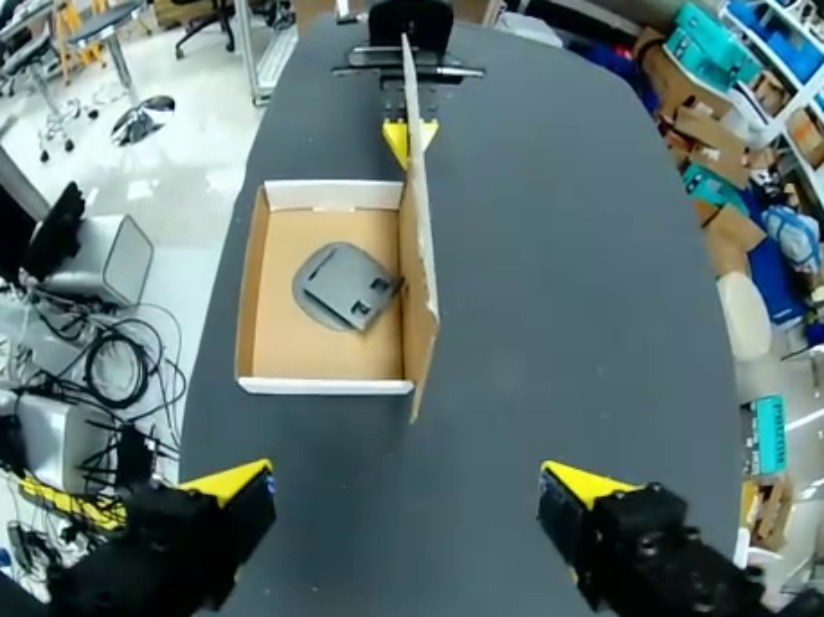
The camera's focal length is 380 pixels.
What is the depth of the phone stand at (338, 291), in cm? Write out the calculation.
True size ≈ 7.8 cm
Opposite edges: (316, 321), (368, 254)
Size in the image = √((368 - 316)² + (321 - 254)²) = 85 px
Distance from the camera = focal length × true size / size in the image = 380 × 7.8 / 85 = 34.9 cm
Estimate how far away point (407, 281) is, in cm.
32.0
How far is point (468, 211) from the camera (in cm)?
40.8
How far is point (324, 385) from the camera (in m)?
0.29
